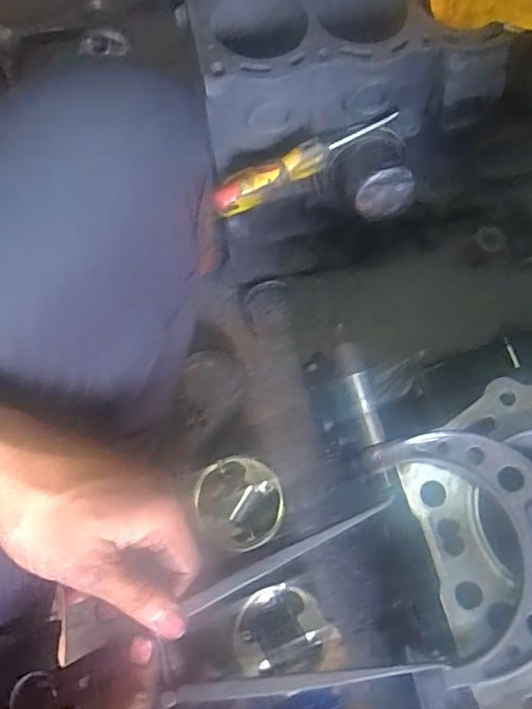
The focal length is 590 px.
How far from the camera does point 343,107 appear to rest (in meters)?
0.54

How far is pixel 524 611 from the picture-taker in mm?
325

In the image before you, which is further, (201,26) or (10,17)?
(10,17)

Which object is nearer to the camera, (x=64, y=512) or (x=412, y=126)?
(x=64, y=512)

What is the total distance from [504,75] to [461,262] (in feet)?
0.79

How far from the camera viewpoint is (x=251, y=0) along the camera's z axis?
51.8 cm

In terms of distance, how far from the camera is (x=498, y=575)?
337mm

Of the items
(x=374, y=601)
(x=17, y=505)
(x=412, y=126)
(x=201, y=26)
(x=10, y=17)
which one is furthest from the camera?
(x=10, y=17)

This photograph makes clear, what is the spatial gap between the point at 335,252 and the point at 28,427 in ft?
1.61

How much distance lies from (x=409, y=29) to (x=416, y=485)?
0.40m

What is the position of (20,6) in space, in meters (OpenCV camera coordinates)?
(-0.353, -0.502, 0.845)

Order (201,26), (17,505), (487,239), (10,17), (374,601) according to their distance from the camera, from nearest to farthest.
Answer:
(17,505), (201,26), (374,601), (487,239), (10,17)

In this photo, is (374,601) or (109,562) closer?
(109,562)

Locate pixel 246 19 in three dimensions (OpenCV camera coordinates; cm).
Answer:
(-1.7, -30.0, 51.6)

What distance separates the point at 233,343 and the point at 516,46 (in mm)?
427

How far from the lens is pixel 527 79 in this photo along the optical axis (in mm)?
546

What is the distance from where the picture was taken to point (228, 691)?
31.3cm

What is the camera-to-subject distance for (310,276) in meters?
0.73

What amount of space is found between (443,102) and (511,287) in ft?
0.91

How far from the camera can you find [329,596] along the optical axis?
641 millimetres

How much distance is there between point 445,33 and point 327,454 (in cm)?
43.9

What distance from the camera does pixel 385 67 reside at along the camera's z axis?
50.4 cm

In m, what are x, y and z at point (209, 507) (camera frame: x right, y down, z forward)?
(-0.056, 0.154, 0.601)
